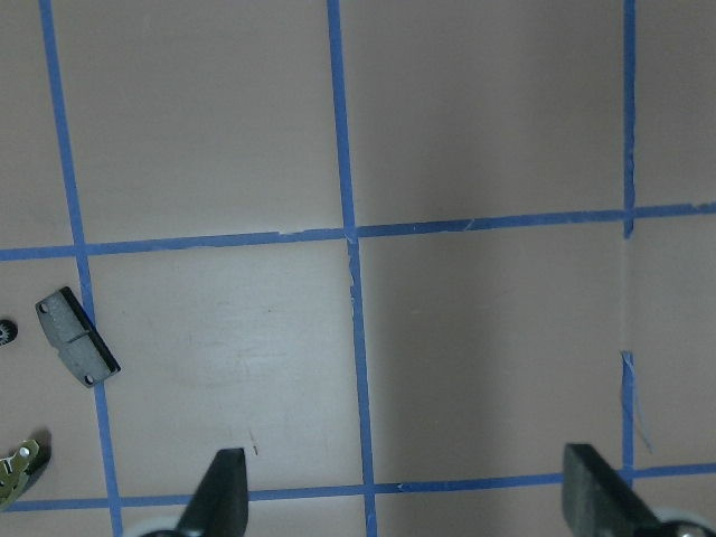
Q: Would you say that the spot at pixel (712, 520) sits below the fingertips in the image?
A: Yes.
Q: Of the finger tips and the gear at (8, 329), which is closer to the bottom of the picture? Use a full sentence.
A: The finger tips are nearer the bottom of the picture than the gear at (8, 329).
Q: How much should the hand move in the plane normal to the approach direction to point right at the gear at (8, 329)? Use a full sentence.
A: Aligning the claw with the gear at (8, 329) in the gripper's own frame takes 32.9 cm left and 2.9 cm down.
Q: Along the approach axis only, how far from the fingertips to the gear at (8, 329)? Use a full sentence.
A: The axial distance from the jaws to the gear at (8, 329) is 29.6 cm.
